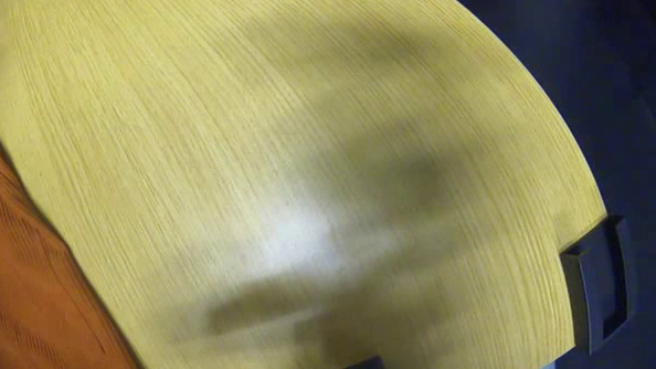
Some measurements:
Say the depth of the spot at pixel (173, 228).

19.9 centimetres

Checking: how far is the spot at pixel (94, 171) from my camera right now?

20.8 centimetres

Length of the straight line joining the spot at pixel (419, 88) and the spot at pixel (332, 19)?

7.4 centimetres

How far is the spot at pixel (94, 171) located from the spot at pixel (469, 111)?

25.2 centimetres

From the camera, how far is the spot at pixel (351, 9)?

21.5 centimetres

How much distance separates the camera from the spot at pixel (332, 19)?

21.5 centimetres

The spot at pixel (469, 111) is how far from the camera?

20.1 centimetres

